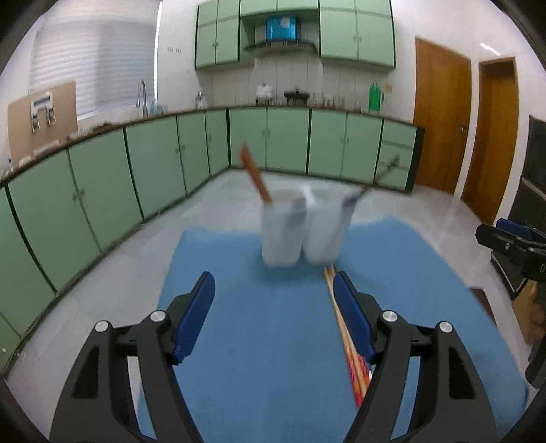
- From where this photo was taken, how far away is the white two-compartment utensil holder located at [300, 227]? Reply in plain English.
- Looking through the camera, the white two-compartment utensil holder located at [300, 227] is about 0.30 meters away.
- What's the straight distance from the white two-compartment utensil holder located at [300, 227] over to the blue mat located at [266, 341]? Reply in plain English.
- The white two-compartment utensil holder located at [300, 227] and the blue mat located at [266, 341] are 0.16 meters apart.
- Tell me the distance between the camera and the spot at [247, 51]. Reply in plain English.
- The spot at [247, 51] appears at a camera distance of 1.83 meters.
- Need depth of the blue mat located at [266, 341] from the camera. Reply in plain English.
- The photo places the blue mat located at [266, 341] at a depth of 0.23 meters.
